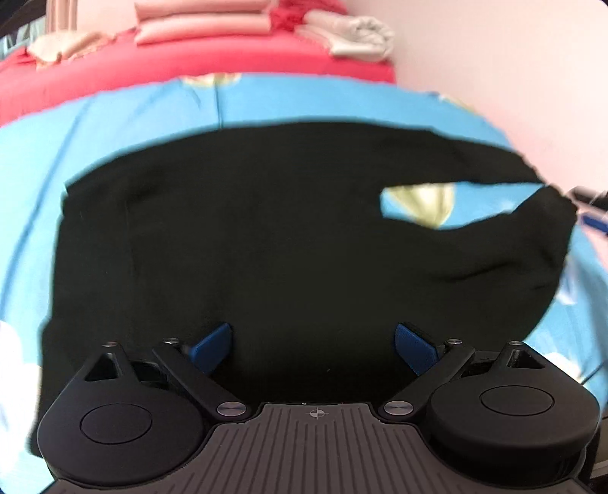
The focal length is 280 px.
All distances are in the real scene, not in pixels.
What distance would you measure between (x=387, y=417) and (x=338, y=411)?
0.47 inches

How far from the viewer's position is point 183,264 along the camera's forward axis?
0.543ft

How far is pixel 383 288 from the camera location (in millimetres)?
178

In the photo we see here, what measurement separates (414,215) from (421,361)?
0.563 feet

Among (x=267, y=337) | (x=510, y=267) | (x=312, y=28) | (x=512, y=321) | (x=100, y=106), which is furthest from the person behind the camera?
(x=312, y=28)

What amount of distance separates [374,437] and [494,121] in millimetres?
897

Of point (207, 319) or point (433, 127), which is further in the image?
point (433, 127)

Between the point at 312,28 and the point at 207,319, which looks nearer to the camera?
the point at 207,319

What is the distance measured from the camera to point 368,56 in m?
0.820

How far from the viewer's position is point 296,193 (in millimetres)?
220

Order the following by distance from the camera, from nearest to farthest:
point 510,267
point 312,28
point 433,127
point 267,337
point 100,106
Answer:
1. point 267,337
2. point 510,267
3. point 100,106
4. point 433,127
5. point 312,28

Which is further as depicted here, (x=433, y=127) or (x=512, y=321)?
(x=433, y=127)

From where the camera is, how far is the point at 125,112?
28.8cm

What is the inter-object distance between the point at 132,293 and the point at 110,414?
11.8cm

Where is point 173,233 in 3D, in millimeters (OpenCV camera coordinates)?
(-97, -16, 179)

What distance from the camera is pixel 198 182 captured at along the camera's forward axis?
211mm

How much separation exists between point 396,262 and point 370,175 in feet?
0.371

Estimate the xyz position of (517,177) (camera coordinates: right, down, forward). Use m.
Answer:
(0.360, -0.142, 0.396)

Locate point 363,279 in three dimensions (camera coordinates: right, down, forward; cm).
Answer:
(3.1, 1.4, 17.9)

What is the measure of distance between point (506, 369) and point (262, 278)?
0.137 meters

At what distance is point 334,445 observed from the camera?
5.0 centimetres

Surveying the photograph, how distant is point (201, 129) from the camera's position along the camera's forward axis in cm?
28.5

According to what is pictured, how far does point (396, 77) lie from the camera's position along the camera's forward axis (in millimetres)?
954
